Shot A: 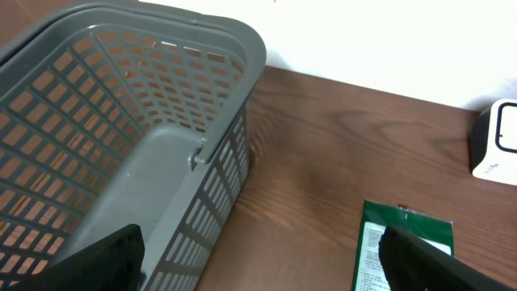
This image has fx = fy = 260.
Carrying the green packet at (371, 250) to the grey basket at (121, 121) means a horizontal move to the left in the frame.
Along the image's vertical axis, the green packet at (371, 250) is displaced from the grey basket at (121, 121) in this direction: down.
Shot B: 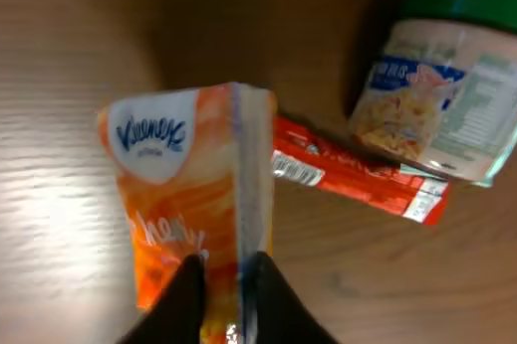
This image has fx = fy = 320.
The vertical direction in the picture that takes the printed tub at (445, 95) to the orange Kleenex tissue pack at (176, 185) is down.
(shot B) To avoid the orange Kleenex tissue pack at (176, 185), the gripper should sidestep right.
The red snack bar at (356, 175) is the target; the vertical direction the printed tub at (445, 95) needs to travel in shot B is down.
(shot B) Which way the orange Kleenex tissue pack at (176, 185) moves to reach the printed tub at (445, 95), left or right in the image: right.
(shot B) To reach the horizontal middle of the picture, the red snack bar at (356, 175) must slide left.
